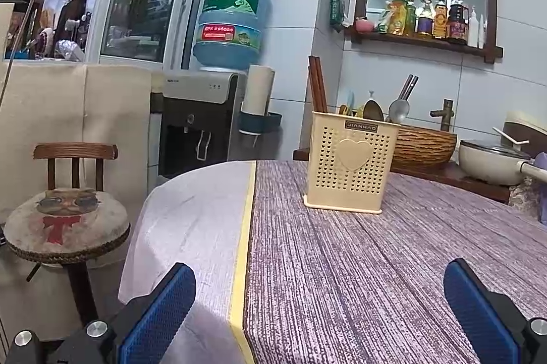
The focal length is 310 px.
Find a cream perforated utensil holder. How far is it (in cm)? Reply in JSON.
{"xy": [350, 152], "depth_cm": 48.1}
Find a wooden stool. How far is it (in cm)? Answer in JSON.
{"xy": [65, 227], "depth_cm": 44.8}
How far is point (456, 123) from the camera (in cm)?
133.2
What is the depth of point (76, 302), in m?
0.533
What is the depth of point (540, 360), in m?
0.050
